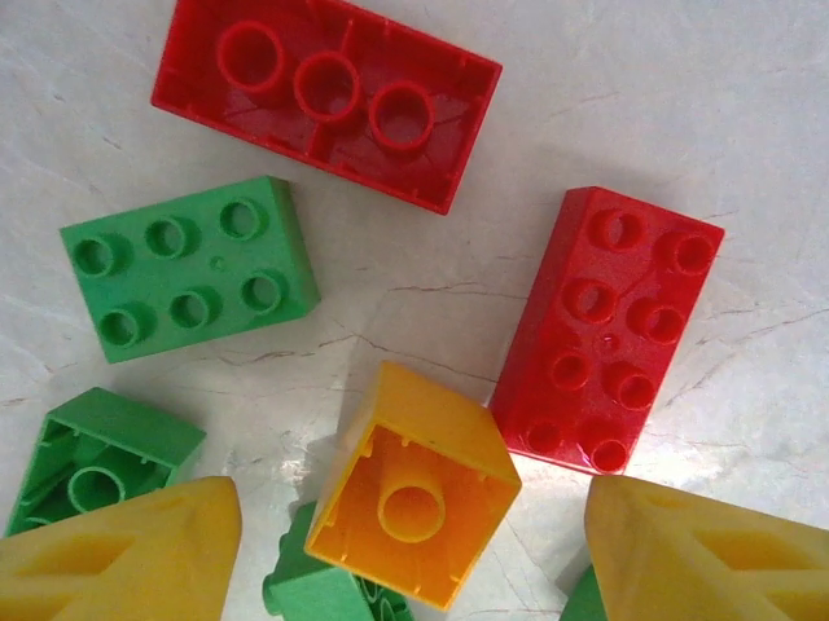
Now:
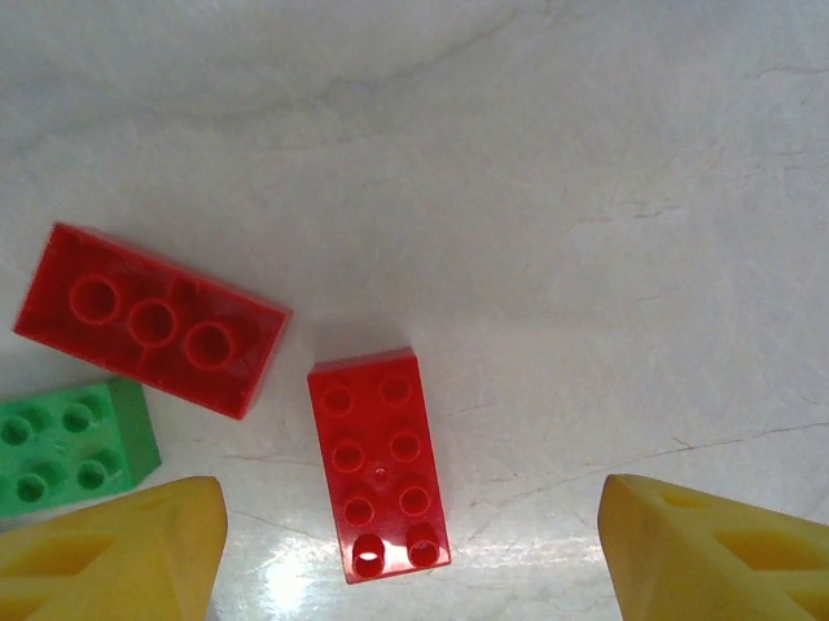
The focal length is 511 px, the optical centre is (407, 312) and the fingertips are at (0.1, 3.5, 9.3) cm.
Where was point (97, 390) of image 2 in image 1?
[259, 189]
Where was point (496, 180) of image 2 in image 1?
out of view
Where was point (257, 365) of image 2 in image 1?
[465, 140]
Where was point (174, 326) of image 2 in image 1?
[355, 90]
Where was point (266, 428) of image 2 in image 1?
[448, 251]
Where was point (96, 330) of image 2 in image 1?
[253, 100]
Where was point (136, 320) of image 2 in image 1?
[305, 83]
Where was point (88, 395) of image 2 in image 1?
[248, 196]
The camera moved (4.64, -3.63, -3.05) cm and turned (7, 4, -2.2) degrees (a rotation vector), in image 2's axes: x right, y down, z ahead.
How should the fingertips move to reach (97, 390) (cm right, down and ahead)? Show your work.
In image 1: (259, 189)
Lens distortion: small
With the camera's turn undone = (259, 189) rotated by (-7, -4, 2.2) degrees = (227, 245)
Parallax in y = 245 - 390 = -145 px
Pixels from centre = 245 - 312 = -67 px
Depth = (focal length * move down - pixels from centre * move ahead) / parallax = (511 * (-3.63) - (-67) * (-3.05)) / (-145) = (-1854.93 - 204.35) / (-145) = -2059.28 / (-145) = 14.2 cm
Right of the camera ~ -8.8 cm
Down from the camera ~ 2.2 cm
From the fingertips = (right, down, depth) - fingertips = (-8.8, 2.2, 14.2) - (0.1, 3.5, 9.3) = (-8.9, -1.3, 4.9) cm
Between the fingers? no
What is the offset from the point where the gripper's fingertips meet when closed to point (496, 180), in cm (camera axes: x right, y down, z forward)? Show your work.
In image 1: out of view, so can't triangulate
Depth by eye ~ 16.1 cm
Right of the camera = (x - centre x) * depth / focal length = (496 - 407) * 16.1 / 511 = 2.8 cm
Down from the camera = (y - centre y) * depth / focal length = (180 - 312) * 16.1 / 511 = -4.2 cm
From the fingertips = (right, down, depth) - fingertips = (2.8, -4.2, 16.1) - (0.1, 3.5, 9.3) = (2.7, -7.7, 6.8) cm
Between the fingers? no
